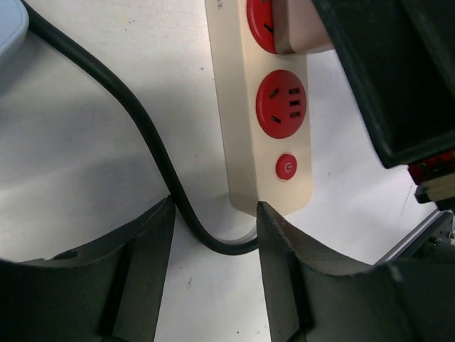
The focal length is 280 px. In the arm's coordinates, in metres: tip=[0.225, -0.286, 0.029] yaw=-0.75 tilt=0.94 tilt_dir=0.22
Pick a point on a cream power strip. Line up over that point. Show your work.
Cream power strip: pixel (234, 142)
Spot straight below the gripper: (196, 198)
Error right in the picture ~ 0.019 m
Error up in the picture ~ 0.033 m
Picture right, in the arm's axes = (cos(yaw), sin(yaw)) = (cos(-0.75), sin(-0.75)) = (0.732, -0.682)
Picture up, in the arm's axes = (-sin(yaw), cos(yaw)) = (0.682, 0.732)
Move = error right * picture right + error up * picture up = 0.019 * (0.732, -0.682) + 0.033 * (0.682, 0.732) = (0.036, 0.011) m
New position = tip + move = (0.225, -0.286) + (0.036, 0.011) = (0.261, -0.275) m
Length of the move = sqrt(0.036**2 + 0.011**2) = 0.038 m
Already lined up (within 0.02 m)? 0.038 >= 0.02, so no
